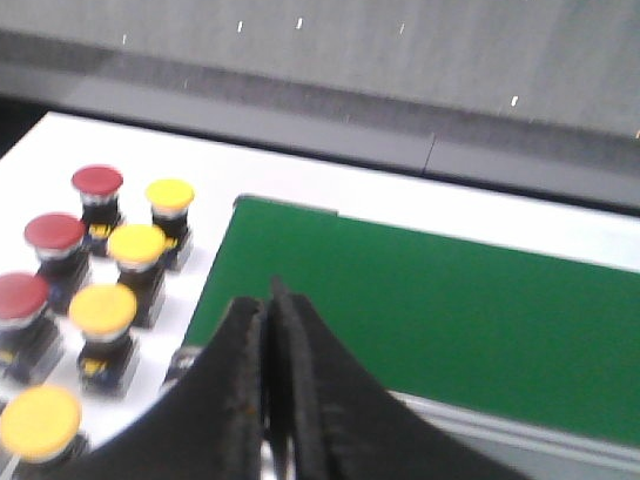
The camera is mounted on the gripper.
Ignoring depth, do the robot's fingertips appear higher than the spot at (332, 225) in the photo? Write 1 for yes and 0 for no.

0

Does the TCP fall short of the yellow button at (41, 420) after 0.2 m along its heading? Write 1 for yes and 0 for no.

0

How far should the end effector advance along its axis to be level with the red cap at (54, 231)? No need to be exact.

about 0.26 m

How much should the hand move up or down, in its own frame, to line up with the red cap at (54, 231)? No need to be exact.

down by 0.08 m

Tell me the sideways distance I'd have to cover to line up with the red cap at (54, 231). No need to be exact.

left by 0.14 m

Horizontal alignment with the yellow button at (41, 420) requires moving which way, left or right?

left

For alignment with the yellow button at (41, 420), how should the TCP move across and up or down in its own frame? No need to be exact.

left by 0.11 m / down by 0.13 m

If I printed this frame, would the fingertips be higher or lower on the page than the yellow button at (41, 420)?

higher

